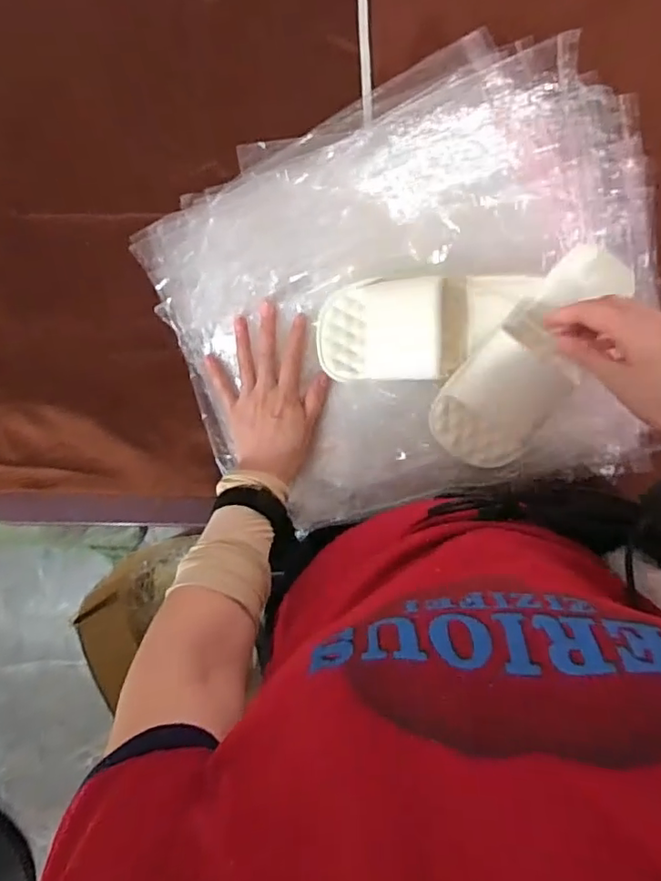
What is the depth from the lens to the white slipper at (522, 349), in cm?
52.9
